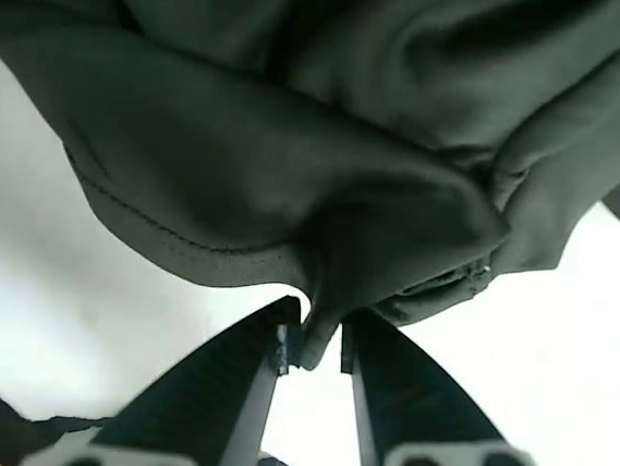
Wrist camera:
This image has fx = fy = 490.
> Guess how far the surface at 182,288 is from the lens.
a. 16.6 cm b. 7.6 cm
a. 16.6 cm
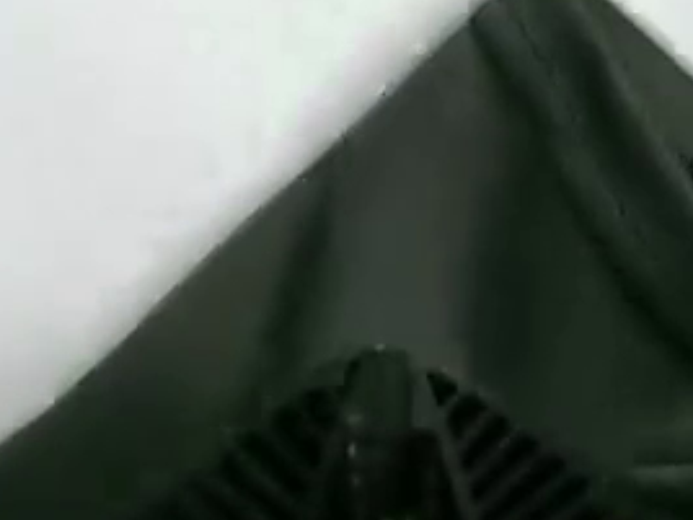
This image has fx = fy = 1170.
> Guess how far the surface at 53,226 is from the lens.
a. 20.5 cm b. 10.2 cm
a. 20.5 cm
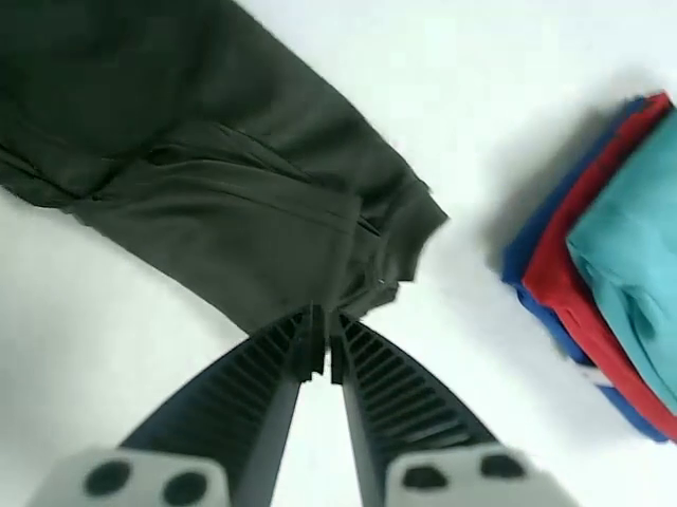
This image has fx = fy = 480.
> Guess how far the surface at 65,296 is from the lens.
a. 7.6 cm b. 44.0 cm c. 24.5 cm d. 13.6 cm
c. 24.5 cm
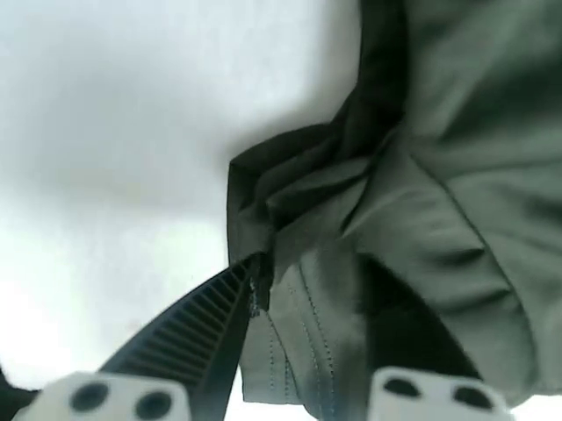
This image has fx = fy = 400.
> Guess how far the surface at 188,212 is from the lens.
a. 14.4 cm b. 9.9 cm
a. 14.4 cm
